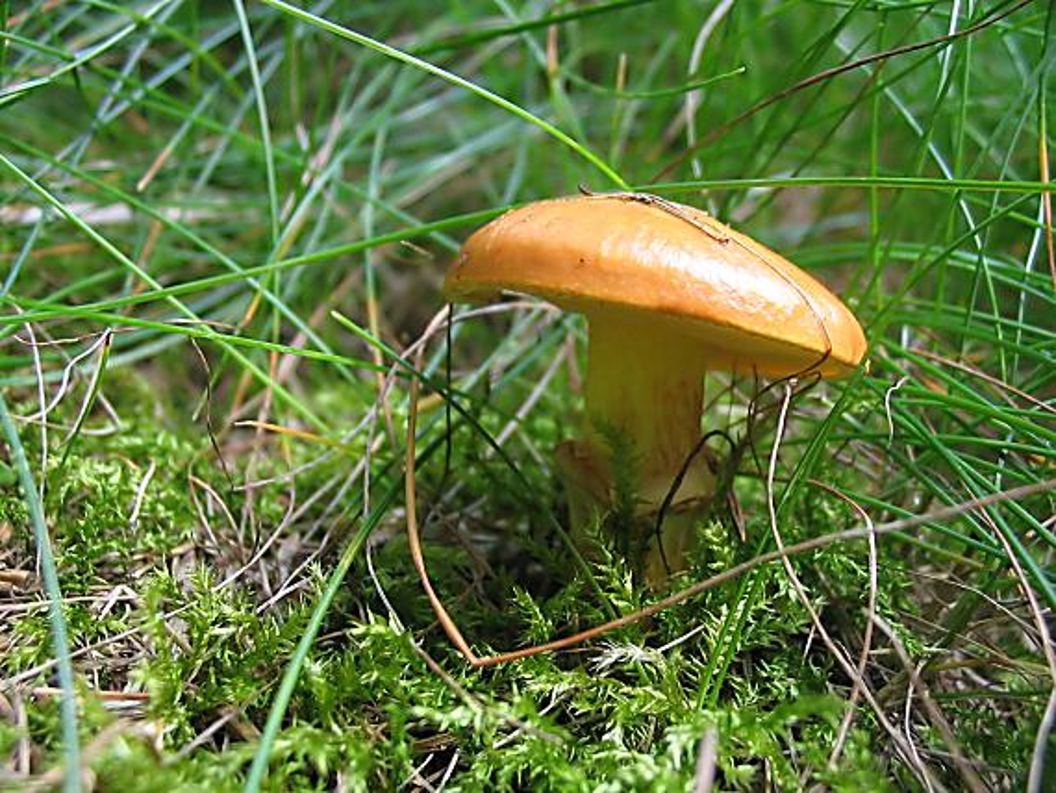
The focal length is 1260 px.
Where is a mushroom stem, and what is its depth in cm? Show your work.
Location: (641, 436)
Endpoints: (634, 319), (651, 582)
Size in pixels = sqrt((651 - 634)^2 + (582 - 319)^2) = 264 px
Physical size ≈ 4.9 cm
Distance = focal length * physical size / size in pixels = 1260 * 4.9 / 264 = 23.4 cm
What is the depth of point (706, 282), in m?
0.186
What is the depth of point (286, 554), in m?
0.244
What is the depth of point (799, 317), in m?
0.193
